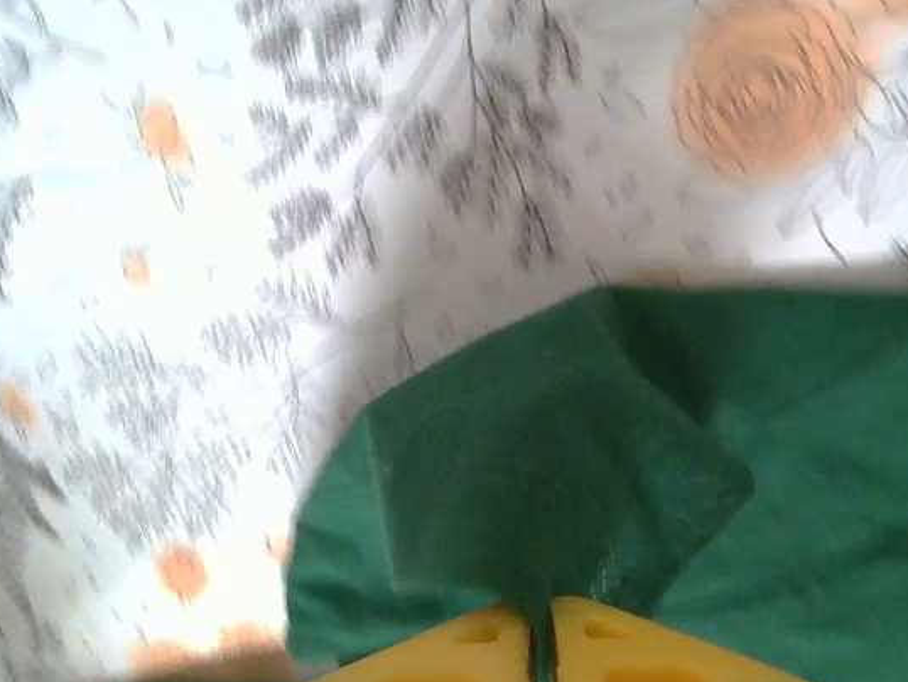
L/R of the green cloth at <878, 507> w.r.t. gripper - Right.
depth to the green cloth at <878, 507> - 0.161 m.
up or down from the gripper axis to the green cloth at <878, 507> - Down.
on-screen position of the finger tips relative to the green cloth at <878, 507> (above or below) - Below.
